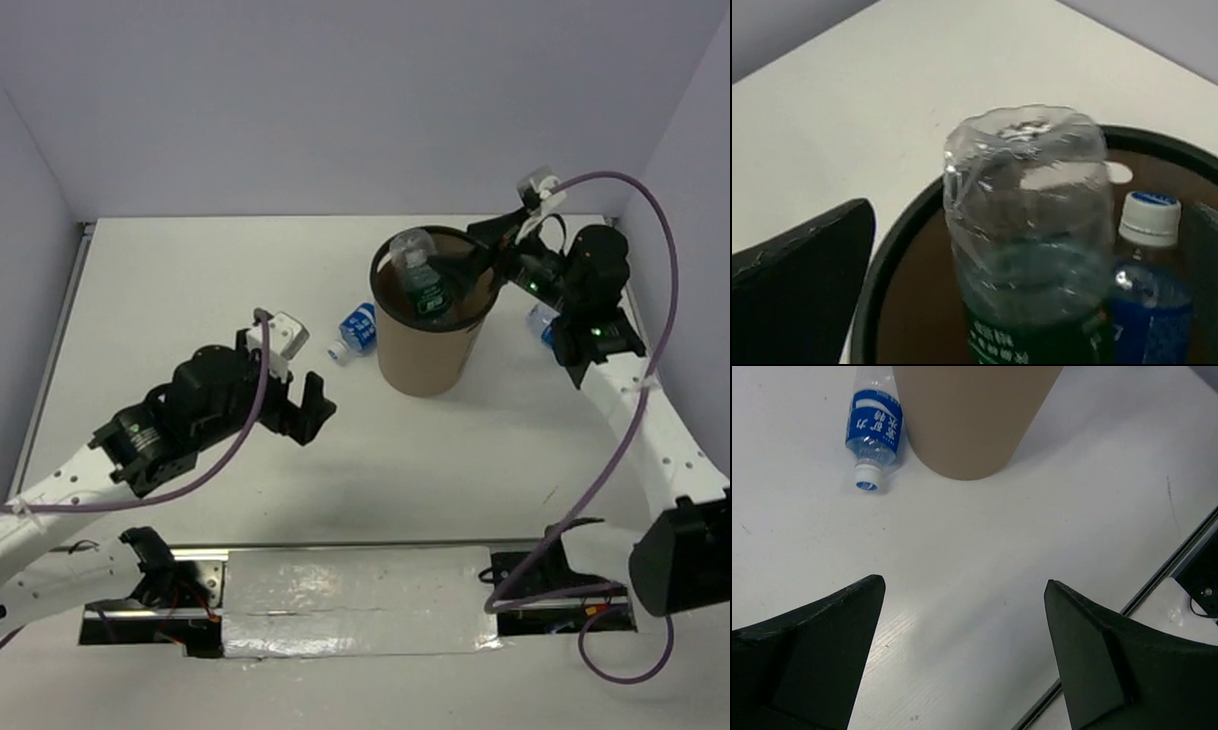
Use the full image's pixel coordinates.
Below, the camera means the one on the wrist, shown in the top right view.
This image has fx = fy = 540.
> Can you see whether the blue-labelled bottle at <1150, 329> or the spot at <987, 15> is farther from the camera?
spot at <987, 15>
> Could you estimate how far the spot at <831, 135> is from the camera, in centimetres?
68.1
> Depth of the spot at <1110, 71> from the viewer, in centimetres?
64.5
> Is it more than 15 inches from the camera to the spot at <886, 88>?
Yes.
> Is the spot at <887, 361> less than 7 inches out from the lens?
No.
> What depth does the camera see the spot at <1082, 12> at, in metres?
0.726
